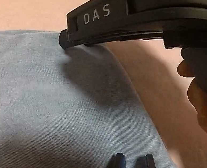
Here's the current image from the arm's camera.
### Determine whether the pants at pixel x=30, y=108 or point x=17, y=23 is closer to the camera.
The pants at pixel x=30, y=108 is nearer the lens.

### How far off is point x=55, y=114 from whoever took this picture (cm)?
Looks like 10.8 centimetres.

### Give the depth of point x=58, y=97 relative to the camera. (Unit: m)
It's roughly 0.116 metres from the lens.

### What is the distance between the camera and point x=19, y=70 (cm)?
Point x=19, y=70 sits about 11.8 centimetres away.

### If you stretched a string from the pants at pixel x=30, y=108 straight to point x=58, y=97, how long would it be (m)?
Around 0.022 metres, point to point.

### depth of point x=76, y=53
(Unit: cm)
Looks like 14.6 centimetres.

